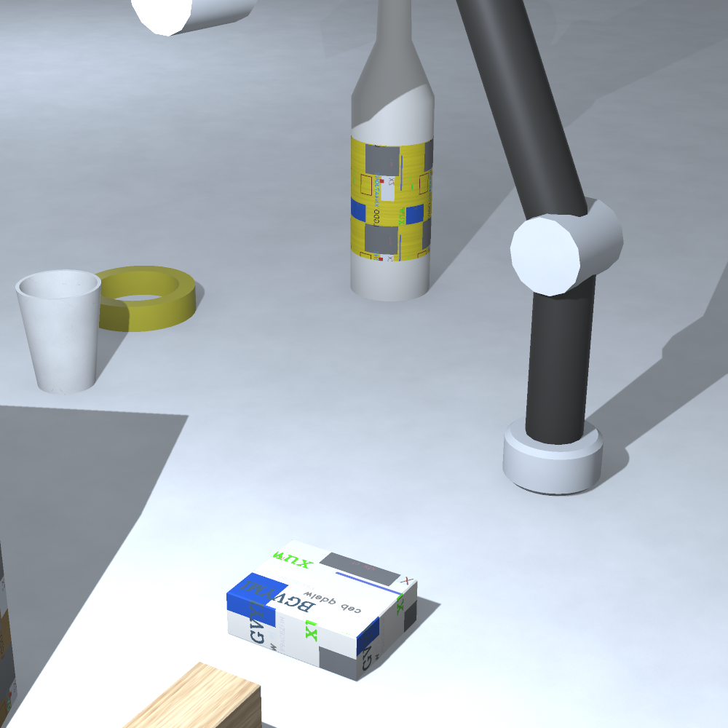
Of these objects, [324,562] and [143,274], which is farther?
[143,274]

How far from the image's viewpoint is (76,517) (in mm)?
970

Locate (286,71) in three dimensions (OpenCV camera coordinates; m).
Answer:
(-0.121, -0.455, 2.216)

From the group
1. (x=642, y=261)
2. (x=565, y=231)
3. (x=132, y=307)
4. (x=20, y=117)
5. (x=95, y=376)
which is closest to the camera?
(x=565, y=231)

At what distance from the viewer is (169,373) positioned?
1185 mm

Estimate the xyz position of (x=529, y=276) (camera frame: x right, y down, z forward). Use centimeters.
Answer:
(11.1, -5.9, 95.1)

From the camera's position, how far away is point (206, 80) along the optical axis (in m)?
2.16

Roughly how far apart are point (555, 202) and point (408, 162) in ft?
1.21

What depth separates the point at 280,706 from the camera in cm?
78.5

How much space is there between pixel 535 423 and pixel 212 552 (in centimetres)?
24.4

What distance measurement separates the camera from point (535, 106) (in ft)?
3.04

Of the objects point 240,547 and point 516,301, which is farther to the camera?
point 516,301

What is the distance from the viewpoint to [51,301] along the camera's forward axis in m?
1.10

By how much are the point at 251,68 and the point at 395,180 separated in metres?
1.01

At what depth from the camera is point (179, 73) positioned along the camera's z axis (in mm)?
2201

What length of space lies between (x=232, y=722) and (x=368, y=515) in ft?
0.94

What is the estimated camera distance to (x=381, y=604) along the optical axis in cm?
82.4
